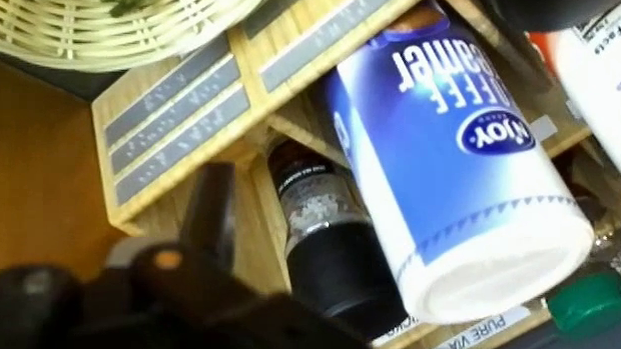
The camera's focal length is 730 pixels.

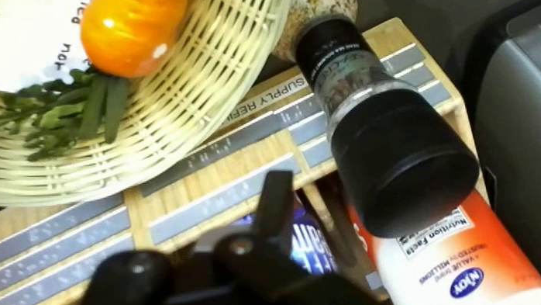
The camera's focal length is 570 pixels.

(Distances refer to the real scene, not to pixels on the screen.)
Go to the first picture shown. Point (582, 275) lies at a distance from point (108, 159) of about 251 millimeters.
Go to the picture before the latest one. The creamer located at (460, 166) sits 277 millimeters from the camera.
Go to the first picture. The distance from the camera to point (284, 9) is 341 millimeters.
